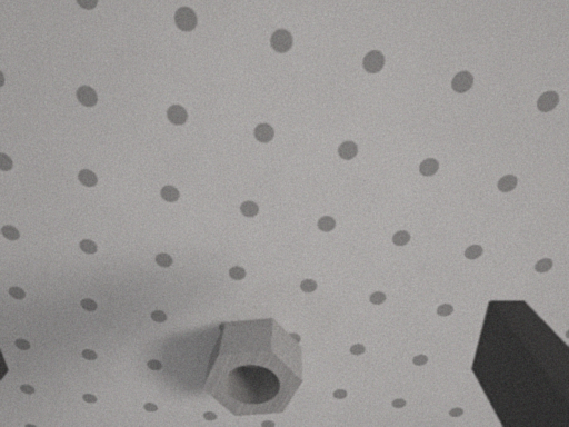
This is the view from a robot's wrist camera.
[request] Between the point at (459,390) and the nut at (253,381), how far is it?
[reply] 0.087 m
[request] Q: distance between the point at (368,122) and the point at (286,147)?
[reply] 0.026 m
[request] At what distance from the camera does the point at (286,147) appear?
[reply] 0.127 m
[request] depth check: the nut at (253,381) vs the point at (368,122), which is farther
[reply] The nut at (253,381)
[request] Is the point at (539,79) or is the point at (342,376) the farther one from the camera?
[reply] The point at (342,376)
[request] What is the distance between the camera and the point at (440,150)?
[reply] 0.127 m
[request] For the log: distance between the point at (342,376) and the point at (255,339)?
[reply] 0.048 m
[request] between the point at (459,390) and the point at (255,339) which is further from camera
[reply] The point at (459,390)
